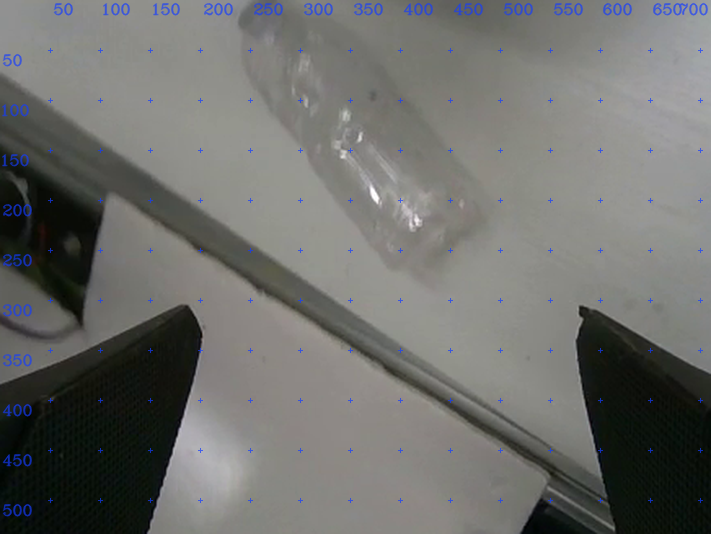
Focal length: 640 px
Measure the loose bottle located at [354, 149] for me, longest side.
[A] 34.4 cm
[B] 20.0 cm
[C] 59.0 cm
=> [B] 20.0 cm
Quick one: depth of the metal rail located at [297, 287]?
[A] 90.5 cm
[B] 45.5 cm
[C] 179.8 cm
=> [B] 45.5 cm
